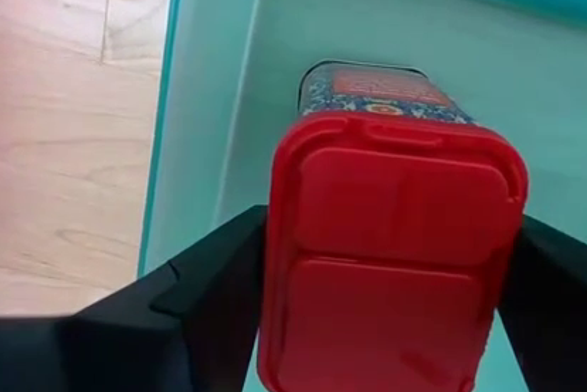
The Euclidean distance from the gripper fingertips to the red-lidded spice box at pixel (384,257) is 2.1 centimeters.
